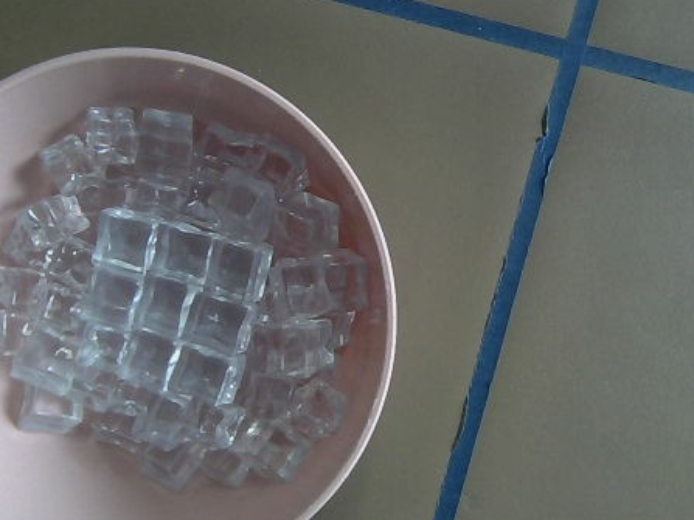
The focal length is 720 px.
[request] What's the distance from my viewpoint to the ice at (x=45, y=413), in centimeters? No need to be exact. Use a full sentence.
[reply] In this image, the depth of the ice at (x=45, y=413) is roughly 32 centimeters.
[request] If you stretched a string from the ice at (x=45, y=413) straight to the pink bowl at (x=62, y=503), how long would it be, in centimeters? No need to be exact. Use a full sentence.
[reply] Between the ice at (x=45, y=413) and the pink bowl at (x=62, y=503), the distance is 4 centimeters.
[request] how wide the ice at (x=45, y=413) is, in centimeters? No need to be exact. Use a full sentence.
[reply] To grasp the ice at (x=45, y=413), the gripper must open about 2 centimeters.
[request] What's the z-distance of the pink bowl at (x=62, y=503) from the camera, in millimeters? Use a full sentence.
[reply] The distance between the lens and the pink bowl at (x=62, y=503) is 305 millimeters.
